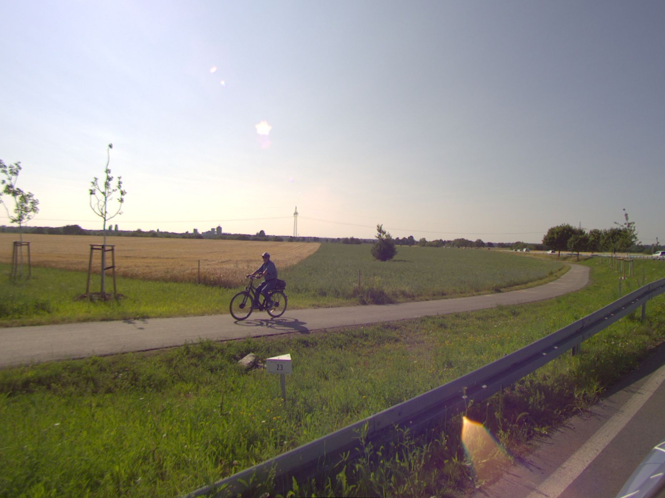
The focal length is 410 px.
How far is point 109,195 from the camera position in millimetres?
14527

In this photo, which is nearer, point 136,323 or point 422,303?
point 136,323

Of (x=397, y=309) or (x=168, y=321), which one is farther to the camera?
(x=397, y=309)

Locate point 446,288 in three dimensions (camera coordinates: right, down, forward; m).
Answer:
(6.36, 2.10, 22.88)

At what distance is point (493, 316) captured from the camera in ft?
46.3

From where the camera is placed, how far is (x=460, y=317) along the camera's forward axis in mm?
12953

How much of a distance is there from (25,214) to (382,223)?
2398 inches

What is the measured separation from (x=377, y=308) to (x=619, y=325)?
811cm

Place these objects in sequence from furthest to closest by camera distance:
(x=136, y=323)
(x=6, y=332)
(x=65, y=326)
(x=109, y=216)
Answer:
(x=109, y=216), (x=136, y=323), (x=65, y=326), (x=6, y=332)

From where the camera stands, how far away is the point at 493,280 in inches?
1145

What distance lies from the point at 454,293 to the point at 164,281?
1496 centimetres

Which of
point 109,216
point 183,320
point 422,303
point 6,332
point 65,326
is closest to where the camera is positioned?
point 6,332

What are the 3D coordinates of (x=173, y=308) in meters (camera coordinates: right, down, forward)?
(-4.60, 1.68, 12.07)

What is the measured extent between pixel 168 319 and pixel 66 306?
3.34m

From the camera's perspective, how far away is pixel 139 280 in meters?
20.5

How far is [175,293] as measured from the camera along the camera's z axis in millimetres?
15605

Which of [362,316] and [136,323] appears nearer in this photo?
[136,323]

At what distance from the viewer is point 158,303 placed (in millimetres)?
13275

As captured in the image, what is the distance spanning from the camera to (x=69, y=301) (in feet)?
42.1

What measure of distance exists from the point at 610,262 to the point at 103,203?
8310 centimetres

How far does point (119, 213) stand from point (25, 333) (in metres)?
6.83

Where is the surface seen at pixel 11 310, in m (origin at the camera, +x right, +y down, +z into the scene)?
(-7.47, 1.37, 9.71)

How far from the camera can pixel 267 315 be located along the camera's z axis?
37.5 feet
